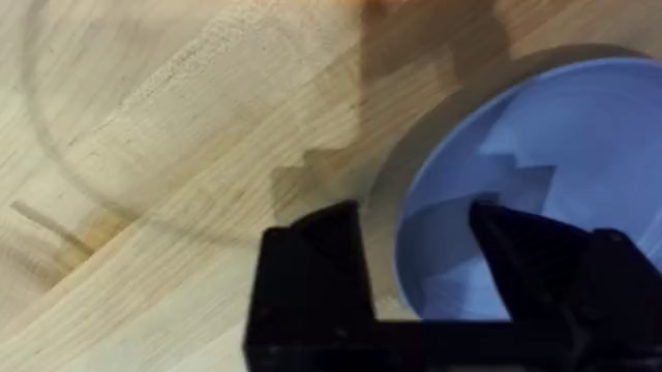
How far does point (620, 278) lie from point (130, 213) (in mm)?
218

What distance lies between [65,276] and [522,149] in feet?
0.859

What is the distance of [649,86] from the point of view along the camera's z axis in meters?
0.189

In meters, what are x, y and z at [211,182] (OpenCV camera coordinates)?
(-0.061, -0.004, 0.197)

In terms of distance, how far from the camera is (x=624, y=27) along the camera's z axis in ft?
0.579

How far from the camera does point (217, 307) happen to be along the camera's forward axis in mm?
232

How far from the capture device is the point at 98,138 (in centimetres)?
18.4

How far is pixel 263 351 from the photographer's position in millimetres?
100

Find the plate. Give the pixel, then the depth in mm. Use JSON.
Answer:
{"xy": [560, 155], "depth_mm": 202}

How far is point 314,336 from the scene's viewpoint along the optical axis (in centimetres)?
10.1

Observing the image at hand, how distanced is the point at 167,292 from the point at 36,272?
0.236 feet

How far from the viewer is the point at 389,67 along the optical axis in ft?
0.583

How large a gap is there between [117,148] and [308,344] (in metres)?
0.146

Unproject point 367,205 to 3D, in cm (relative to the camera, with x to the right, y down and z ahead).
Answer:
(2.2, 0.8, 20.7)

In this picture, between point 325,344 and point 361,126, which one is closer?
point 325,344

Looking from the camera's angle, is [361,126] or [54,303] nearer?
[361,126]

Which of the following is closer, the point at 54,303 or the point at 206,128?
the point at 206,128

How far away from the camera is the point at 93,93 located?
0.175 m
